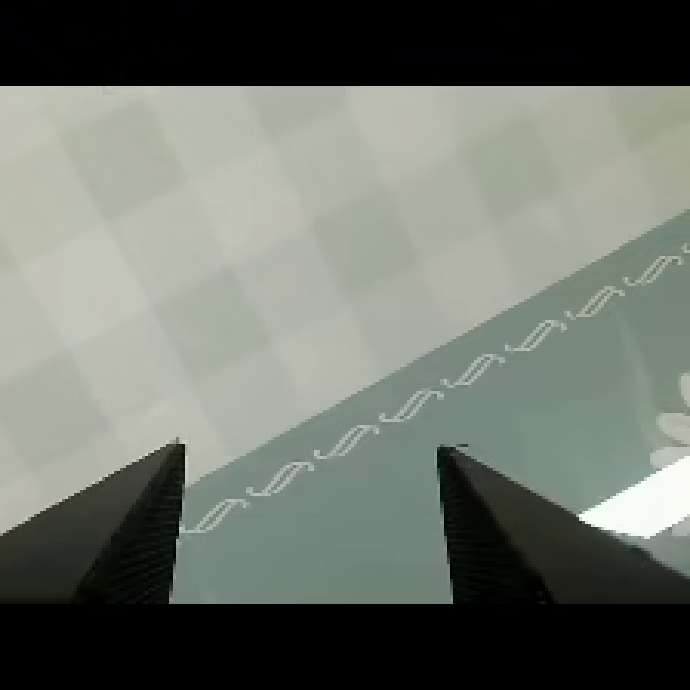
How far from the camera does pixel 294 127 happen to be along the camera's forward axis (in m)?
0.324

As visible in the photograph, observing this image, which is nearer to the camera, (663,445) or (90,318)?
(90,318)

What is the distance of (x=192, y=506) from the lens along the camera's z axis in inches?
13.12

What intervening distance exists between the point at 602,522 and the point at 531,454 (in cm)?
5.5

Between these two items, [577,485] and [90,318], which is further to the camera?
[577,485]

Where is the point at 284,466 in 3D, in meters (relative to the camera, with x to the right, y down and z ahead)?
(-0.017, 0.051, 0.341)

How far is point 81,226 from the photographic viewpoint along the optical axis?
0.310 m

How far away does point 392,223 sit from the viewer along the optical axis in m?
0.338

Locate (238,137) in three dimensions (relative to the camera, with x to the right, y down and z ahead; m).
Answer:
(-0.036, -0.095, 0.320)

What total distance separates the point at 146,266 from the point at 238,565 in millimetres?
142

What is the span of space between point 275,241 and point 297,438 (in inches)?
3.55

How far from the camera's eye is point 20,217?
30.5 centimetres

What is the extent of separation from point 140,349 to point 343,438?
101 millimetres

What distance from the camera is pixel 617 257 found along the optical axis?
1.195 feet

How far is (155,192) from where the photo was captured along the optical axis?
0.315 m

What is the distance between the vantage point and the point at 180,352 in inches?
12.80

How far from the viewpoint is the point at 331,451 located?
34.4 cm

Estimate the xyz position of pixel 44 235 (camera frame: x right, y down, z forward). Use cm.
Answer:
(-11.5, -5.1, 30.8)

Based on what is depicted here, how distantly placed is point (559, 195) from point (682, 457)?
152 mm

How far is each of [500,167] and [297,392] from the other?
0.142m
